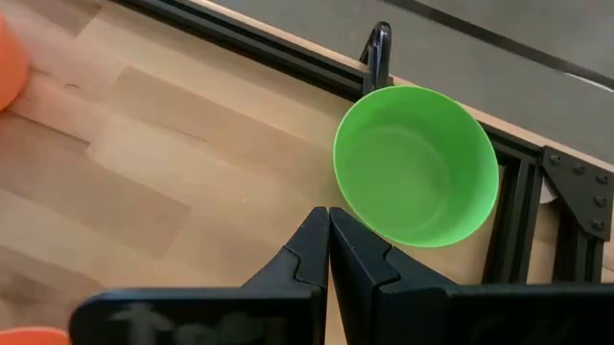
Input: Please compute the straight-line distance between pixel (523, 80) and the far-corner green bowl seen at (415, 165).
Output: 159.7 centimeters.
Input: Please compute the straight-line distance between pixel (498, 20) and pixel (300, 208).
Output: 184.0 centimeters.
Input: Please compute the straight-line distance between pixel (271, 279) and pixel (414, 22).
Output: 173.5 centimeters.
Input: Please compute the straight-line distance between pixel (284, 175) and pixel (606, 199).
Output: 26.5 centimeters.
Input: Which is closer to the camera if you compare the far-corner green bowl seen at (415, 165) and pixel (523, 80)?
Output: The far-corner green bowl seen at (415, 165).
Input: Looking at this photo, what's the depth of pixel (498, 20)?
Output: 157.8 centimeters.
